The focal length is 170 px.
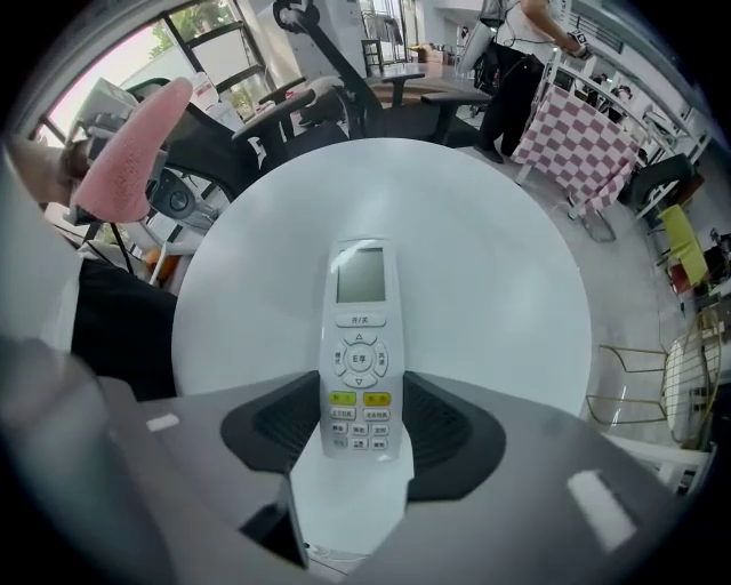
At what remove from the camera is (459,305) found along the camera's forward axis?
0.115 m

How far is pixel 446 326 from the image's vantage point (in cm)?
11.2

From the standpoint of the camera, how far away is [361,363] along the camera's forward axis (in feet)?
0.309

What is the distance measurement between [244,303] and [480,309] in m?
0.201

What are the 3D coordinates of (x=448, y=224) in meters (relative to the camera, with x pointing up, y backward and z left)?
(0.058, -0.139, -0.075)

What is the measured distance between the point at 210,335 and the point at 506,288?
273 millimetres

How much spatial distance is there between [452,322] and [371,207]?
0.419ft

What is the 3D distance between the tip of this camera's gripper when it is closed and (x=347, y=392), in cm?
1.7

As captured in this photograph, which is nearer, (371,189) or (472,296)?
(472,296)

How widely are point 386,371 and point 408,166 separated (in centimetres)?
21.0

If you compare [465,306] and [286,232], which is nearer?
[465,306]

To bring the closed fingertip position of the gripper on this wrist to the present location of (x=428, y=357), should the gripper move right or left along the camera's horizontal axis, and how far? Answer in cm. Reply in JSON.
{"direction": "right", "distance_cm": 5.1}

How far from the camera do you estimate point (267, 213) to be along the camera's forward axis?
0.188m

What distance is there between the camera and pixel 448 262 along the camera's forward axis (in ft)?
0.419

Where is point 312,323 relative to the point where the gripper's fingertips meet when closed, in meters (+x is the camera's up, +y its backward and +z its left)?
(0.026, -0.024, 0.033)

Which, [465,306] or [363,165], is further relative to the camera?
[363,165]

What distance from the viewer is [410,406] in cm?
8.0

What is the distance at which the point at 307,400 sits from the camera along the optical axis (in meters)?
0.080

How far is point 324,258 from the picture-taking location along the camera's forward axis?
0.488 ft

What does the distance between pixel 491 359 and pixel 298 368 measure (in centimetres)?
13.9

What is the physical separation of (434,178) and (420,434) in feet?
0.714

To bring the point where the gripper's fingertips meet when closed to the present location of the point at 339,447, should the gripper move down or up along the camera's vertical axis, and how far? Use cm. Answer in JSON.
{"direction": "down", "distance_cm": 4.3}

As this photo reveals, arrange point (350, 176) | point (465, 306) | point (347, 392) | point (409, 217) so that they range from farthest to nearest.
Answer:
point (350, 176) > point (409, 217) > point (465, 306) > point (347, 392)

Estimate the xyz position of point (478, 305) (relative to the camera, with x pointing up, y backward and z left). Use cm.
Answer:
(-1.2, -11.2, -8.3)

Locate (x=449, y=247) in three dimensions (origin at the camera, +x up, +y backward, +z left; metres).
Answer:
(0.035, -0.132, -0.071)

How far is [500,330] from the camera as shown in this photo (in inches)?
4.04

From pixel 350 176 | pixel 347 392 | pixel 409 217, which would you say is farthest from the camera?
pixel 350 176
